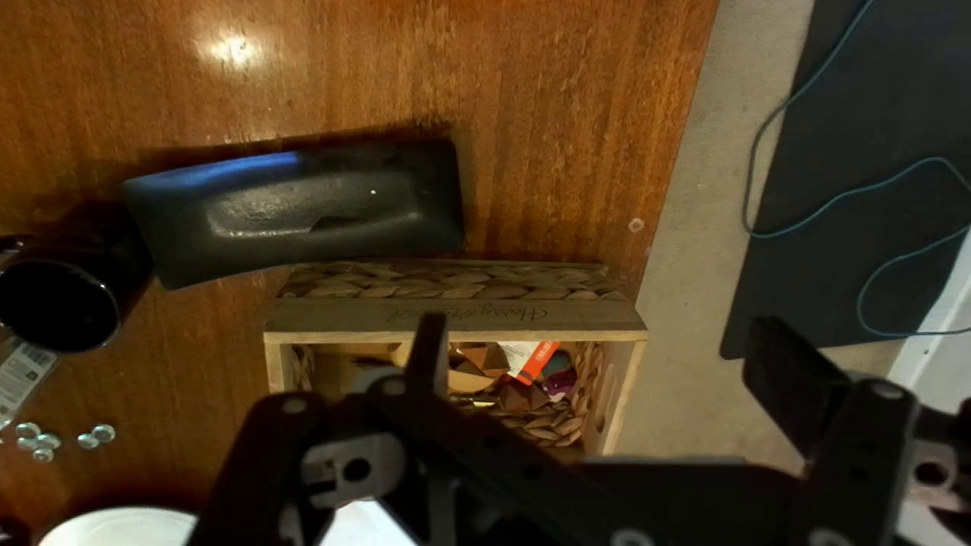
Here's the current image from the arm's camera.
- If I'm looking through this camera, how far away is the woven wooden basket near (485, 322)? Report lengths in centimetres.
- about 43.7 cm
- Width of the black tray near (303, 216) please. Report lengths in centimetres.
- about 9.6 cm
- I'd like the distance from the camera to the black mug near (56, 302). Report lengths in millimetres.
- about 420 mm
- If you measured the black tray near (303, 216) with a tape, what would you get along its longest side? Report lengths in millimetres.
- about 253 mm
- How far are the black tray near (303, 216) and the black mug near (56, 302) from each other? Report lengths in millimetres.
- about 190 mm
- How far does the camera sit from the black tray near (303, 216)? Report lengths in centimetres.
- about 46.8 cm
